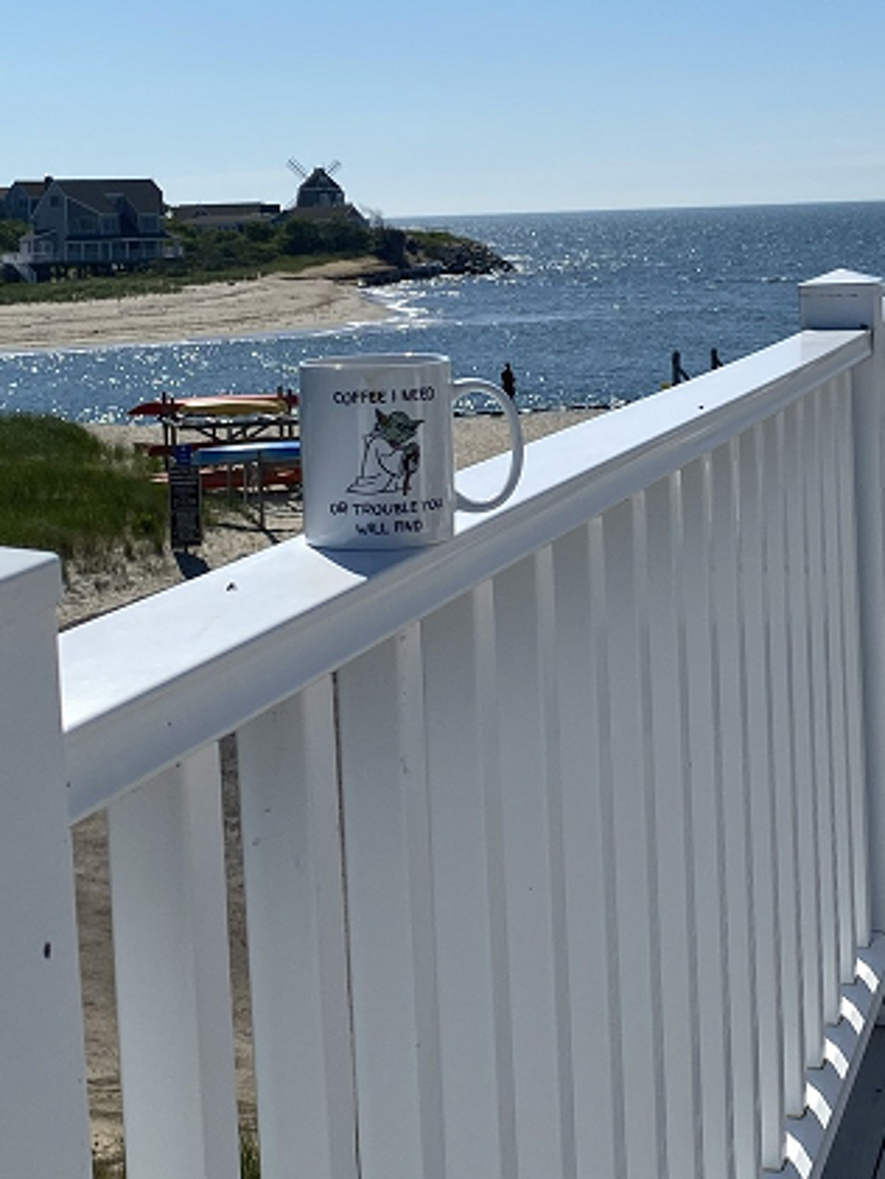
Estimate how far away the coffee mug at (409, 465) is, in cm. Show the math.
Endpoints: (299, 448), (524, 448)
True size ~ 12.3 cm
Apparent size = 524 - 299 = 225 px
Focal length ~ 1970 px
Distance = focal length * true size / apparent size = 1970 * 12.3 / 225 = 107.7 cm
